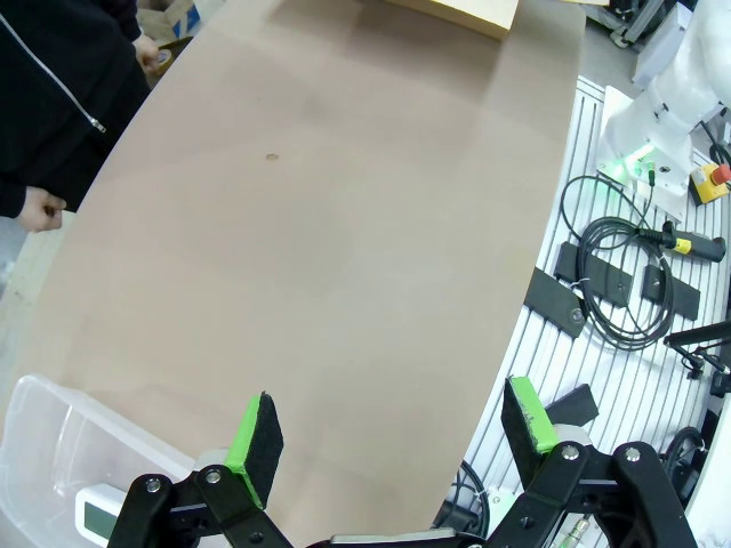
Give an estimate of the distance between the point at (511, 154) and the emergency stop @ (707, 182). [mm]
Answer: 540 millimetres
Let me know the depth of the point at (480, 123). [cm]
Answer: Close to 52.4 centimetres.
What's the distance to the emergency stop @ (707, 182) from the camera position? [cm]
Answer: Its depth is about 63.6 centimetres.
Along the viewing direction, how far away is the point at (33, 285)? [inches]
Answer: The depth is 48.6 inches.
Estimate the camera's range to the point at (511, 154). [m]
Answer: I'd estimate 0.516 metres.
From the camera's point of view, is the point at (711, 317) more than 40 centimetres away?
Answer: yes
